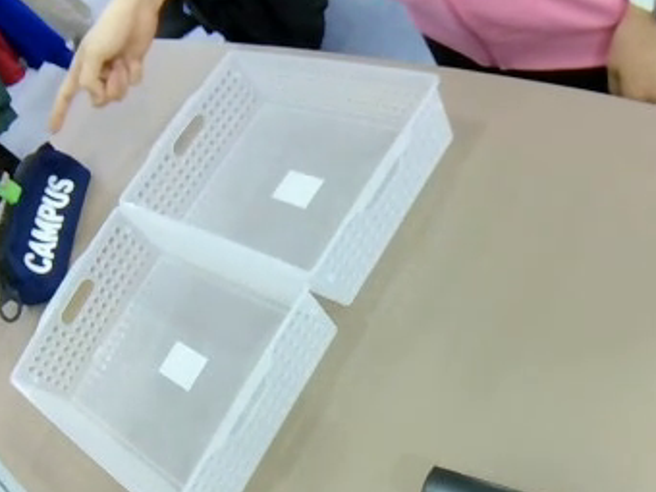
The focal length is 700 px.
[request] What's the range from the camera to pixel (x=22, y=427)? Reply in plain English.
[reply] 73.4 cm or so.
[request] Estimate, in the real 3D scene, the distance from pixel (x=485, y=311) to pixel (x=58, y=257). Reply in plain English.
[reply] About 55.4 cm.
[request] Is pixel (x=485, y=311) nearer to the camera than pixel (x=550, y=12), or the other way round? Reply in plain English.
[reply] The closer one is pixel (x=485, y=311).
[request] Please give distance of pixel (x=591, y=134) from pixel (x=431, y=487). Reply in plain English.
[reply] About 33.5 cm apart.
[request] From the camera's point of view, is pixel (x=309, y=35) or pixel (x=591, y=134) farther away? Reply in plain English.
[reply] Pixel (x=309, y=35), by depth.
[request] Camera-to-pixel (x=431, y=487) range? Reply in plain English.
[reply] Roughly 43.2 cm.
